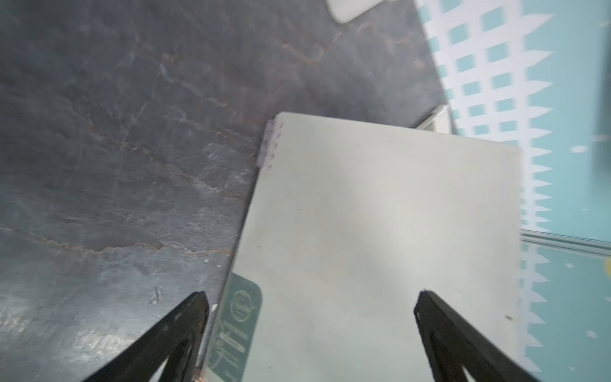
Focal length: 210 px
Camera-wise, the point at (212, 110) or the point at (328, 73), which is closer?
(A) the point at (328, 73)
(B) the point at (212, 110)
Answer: (B)
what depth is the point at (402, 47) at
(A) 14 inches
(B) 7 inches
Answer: (A)
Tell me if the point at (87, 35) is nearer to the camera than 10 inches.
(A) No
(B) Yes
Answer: (B)
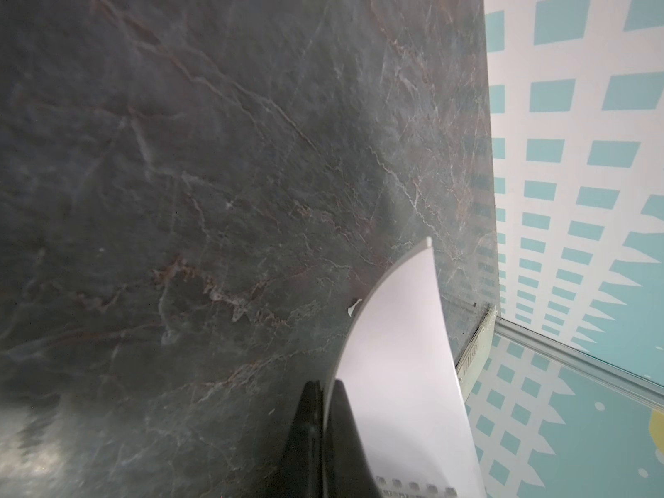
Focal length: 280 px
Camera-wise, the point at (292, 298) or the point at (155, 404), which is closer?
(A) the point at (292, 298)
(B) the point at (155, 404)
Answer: (B)
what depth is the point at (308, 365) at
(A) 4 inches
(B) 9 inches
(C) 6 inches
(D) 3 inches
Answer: (C)
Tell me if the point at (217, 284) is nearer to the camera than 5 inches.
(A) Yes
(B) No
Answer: (A)
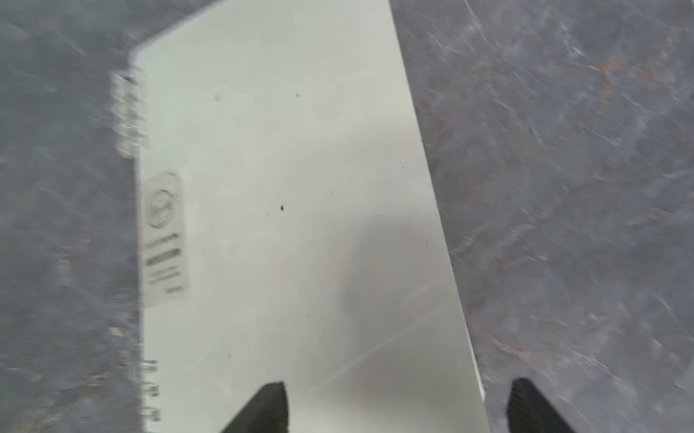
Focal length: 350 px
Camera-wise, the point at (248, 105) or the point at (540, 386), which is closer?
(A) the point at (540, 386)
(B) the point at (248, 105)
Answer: (A)
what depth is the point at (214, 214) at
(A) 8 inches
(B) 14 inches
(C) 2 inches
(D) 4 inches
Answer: (A)
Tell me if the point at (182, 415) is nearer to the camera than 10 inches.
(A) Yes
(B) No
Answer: (A)
